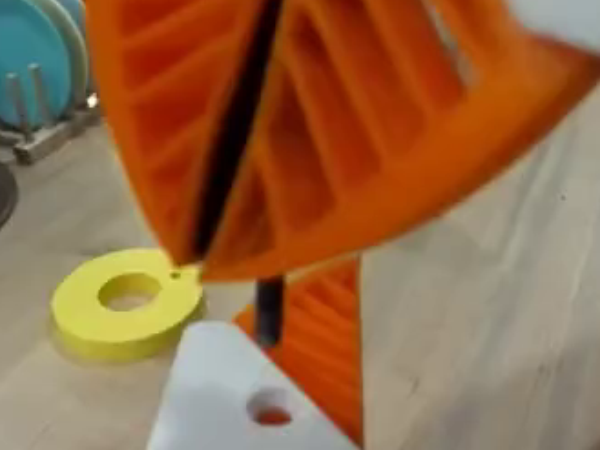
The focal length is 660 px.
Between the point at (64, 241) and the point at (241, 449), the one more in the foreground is the point at (241, 449).
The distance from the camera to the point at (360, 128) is 0.100 meters.
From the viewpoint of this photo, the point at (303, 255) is 0.101 meters away.
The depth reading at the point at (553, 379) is 0.367 meters.
